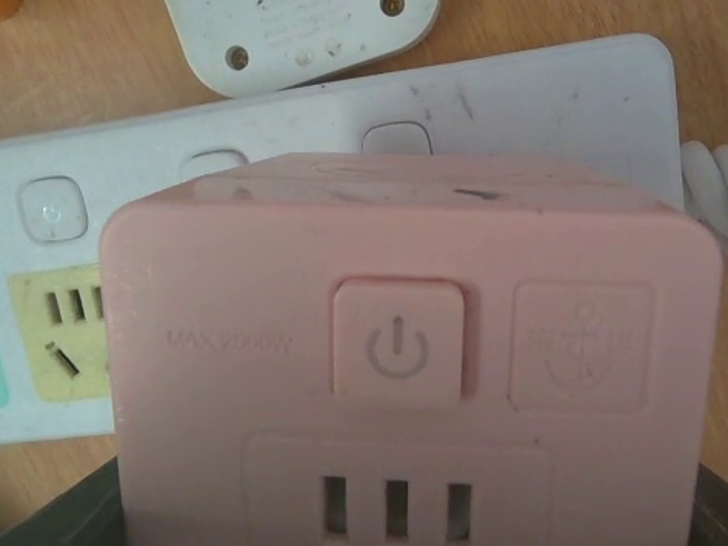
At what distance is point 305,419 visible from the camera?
0.205ft

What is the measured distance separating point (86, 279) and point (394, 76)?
0.089m

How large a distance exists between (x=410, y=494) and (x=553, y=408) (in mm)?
17

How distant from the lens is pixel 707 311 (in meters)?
0.056

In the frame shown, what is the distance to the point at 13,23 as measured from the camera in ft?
0.556

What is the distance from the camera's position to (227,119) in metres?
0.137

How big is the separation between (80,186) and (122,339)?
0.098 metres

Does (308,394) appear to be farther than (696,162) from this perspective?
No

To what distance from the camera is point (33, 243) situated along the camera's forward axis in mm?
151

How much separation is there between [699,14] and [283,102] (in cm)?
10.5

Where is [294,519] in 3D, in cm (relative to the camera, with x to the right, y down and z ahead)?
(-0.7, 2.6, 6.6)

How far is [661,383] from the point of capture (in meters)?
0.058

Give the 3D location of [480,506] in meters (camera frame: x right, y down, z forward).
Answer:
(0.012, 0.024, 0.063)

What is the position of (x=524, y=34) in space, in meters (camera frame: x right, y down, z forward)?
(0.041, -0.061, 0.149)

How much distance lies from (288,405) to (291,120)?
0.087m

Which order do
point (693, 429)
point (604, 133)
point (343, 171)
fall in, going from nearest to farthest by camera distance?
point (693, 429)
point (343, 171)
point (604, 133)

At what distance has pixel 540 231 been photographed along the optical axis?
0.182 ft

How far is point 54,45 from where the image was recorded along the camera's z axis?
169 mm

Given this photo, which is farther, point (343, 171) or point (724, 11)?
point (724, 11)

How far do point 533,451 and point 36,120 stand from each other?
0.559 ft

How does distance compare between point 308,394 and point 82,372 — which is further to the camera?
point 82,372

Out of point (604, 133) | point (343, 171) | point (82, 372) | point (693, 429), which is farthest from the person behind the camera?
point (82, 372)

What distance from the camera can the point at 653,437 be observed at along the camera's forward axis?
0.060m
